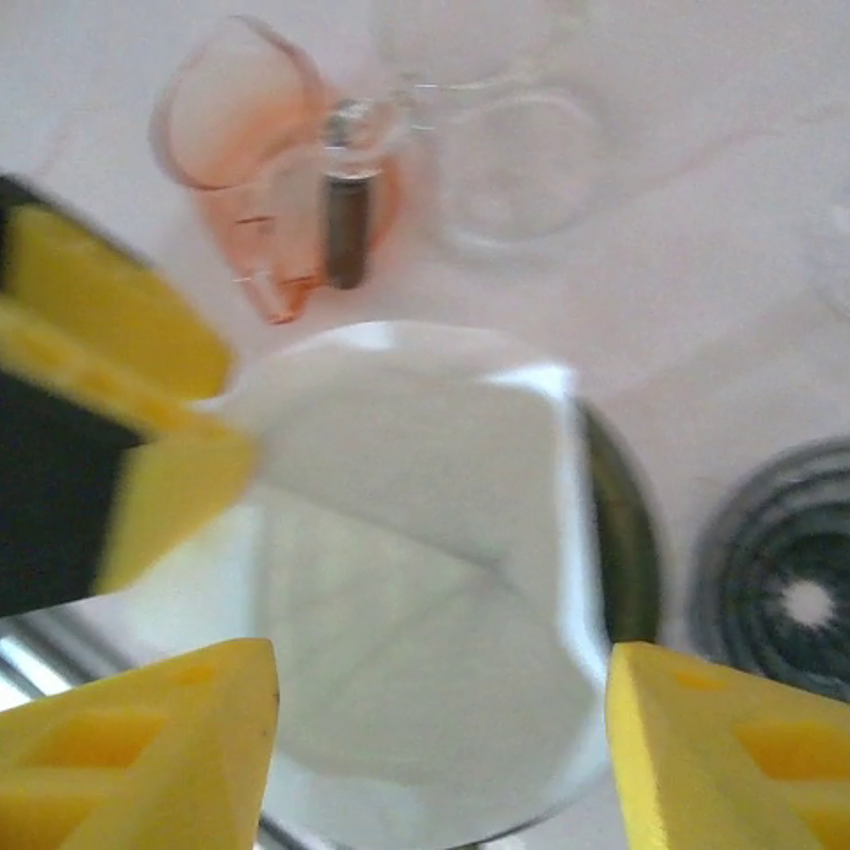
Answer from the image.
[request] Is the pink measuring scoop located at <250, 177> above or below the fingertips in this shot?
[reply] above
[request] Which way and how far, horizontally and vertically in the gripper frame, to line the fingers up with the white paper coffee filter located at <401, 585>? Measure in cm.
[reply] left: 1.0 centimeters, down: 4.4 centimeters
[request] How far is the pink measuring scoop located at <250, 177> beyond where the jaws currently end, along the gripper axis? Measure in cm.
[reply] 33.4 centimeters
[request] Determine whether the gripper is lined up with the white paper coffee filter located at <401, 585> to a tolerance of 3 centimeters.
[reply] no
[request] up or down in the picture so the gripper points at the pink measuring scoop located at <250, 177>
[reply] up
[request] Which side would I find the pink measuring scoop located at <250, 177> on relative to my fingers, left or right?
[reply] left
